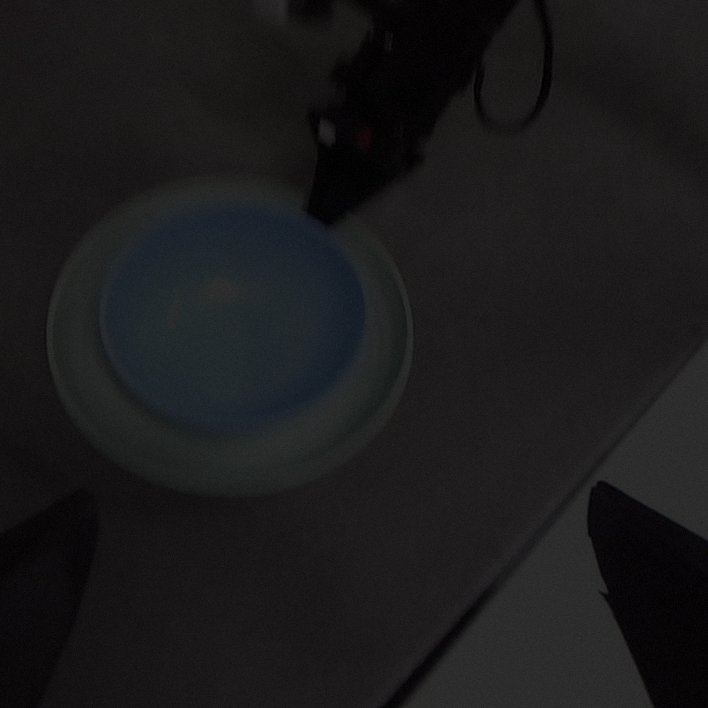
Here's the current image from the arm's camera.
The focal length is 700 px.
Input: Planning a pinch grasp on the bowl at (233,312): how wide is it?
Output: 14.6 centimeters
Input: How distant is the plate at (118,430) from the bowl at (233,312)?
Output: 9.9 centimeters
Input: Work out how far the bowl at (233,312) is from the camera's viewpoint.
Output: 42.6 centimeters
